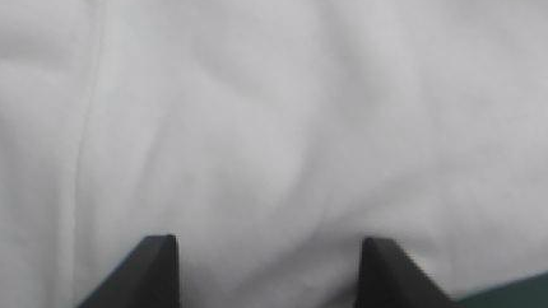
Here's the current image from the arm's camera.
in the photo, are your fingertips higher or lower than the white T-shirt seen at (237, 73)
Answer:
lower
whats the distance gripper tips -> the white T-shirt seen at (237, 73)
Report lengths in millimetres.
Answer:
44 millimetres
